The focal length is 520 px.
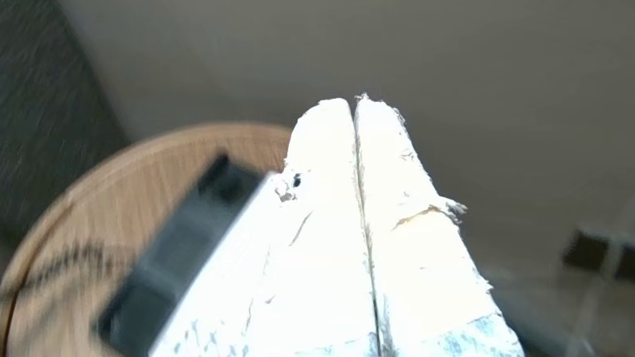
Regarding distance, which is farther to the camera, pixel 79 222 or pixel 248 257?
pixel 79 222

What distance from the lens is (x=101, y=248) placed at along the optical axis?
1.709ft

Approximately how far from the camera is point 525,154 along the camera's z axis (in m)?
0.624

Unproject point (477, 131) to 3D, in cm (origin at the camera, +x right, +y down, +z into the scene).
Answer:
(19.0, -5.5, 62.1)

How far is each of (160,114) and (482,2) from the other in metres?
0.538

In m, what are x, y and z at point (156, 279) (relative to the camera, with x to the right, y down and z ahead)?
(-0.143, 0.089, 0.457)

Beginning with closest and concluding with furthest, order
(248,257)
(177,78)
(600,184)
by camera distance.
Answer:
(248,257) < (600,184) < (177,78)

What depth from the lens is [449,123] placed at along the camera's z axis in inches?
24.73

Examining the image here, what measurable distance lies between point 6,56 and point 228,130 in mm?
290

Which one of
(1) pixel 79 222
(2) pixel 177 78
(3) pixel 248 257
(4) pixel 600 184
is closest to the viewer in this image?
(3) pixel 248 257

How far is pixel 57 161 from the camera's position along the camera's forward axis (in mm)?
731

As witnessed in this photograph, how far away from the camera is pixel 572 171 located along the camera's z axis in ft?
2.031

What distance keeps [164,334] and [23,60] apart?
1.382ft

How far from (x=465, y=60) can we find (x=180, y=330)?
383 mm

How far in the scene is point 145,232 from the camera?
1.732 feet

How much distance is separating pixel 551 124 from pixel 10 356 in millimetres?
587

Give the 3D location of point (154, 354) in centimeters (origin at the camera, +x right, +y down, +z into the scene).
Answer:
(-13.4, 14.4, 42.7)

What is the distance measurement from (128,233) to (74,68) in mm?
320

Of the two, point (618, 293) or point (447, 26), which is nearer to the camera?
point (447, 26)

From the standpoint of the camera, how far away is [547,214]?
27.78 inches

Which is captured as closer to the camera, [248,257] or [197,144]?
[248,257]

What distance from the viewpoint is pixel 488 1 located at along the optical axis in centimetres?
47.9

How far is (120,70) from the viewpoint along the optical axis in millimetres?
764
